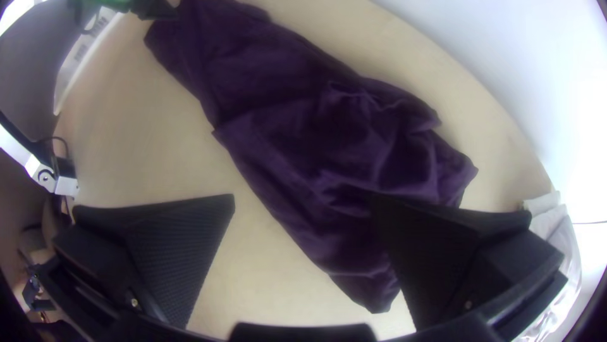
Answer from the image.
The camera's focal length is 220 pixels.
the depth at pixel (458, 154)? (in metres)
I'd say 0.205 m.

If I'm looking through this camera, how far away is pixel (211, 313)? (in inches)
About 8.5 in.

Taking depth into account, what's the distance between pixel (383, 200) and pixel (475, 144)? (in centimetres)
Looks like 25.7 cm.

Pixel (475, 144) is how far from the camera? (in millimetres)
About 240 mm from the camera.

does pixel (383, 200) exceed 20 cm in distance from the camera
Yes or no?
no

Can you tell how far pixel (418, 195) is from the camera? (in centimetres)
I'd estimate 19.2 cm.

